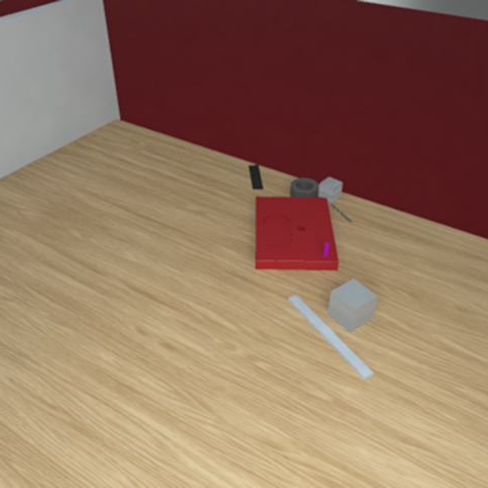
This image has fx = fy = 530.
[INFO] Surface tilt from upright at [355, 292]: 90°
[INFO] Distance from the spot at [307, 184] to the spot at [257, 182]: 3.6 in
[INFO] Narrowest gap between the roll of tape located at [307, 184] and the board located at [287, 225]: 0.4 in
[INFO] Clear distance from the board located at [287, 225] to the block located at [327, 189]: 0.6 in
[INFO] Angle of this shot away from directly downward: 52°
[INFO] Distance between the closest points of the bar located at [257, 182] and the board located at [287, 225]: 1.9 in
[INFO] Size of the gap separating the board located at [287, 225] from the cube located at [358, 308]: 2.6 in
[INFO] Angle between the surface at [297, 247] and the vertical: 90°
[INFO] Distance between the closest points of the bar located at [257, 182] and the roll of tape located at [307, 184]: 2.0 in
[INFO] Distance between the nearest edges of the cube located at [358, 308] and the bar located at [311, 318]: 0.7 in
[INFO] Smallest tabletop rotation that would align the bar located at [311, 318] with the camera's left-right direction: 58°
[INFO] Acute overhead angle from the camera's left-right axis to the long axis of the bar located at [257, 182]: 85°
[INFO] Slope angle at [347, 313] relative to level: 90°
